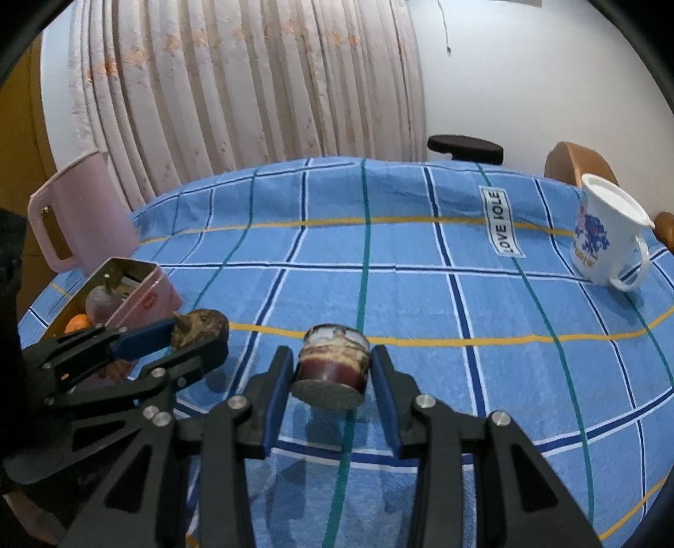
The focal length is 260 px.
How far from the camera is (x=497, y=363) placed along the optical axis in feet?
0.448

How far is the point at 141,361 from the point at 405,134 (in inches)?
90.17

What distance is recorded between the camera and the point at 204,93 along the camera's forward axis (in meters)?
0.776

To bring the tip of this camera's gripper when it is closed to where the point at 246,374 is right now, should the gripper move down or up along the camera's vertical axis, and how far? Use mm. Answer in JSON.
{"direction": "down", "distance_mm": 22}

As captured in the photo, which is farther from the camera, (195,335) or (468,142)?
(468,142)

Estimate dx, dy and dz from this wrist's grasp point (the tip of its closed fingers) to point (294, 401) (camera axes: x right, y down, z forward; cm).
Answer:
(-2.2, 3.2, 1.6)

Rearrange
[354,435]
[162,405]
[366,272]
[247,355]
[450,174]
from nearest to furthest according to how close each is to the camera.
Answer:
1. [162,405]
2. [354,435]
3. [247,355]
4. [366,272]
5. [450,174]

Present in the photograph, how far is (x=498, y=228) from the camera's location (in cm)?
24.1

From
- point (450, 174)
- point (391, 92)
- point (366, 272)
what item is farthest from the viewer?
point (391, 92)

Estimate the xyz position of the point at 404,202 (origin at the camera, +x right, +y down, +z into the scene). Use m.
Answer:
(0.085, -0.098, 0.272)

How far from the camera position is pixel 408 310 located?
18.6 centimetres

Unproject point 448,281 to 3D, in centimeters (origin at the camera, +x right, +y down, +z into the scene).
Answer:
(10.1, -0.6, 20.2)

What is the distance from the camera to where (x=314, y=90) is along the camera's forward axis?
43.49 inches

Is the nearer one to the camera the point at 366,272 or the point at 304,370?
the point at 304,370

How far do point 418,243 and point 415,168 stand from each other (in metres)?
0.099

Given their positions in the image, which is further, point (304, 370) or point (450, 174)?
point (450, 174)

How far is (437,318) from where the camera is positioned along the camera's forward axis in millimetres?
176

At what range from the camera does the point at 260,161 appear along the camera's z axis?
113.7 centimetres

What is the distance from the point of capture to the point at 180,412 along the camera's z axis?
142 millimetres

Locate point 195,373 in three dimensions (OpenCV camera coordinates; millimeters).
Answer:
(-66, 42, 111)

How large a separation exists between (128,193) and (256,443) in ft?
3.447

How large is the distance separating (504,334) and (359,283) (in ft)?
0.409

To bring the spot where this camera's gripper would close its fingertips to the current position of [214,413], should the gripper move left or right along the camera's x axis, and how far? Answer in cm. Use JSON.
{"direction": "left", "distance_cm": 3.6}

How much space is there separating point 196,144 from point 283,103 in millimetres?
529

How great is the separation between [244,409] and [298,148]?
1420mm

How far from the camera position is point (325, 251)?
0.259m

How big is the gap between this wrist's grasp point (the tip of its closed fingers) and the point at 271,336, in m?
0.072
